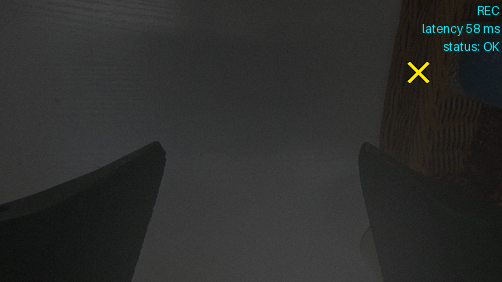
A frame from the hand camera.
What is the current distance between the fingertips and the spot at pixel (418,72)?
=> about 15.1 centimeters
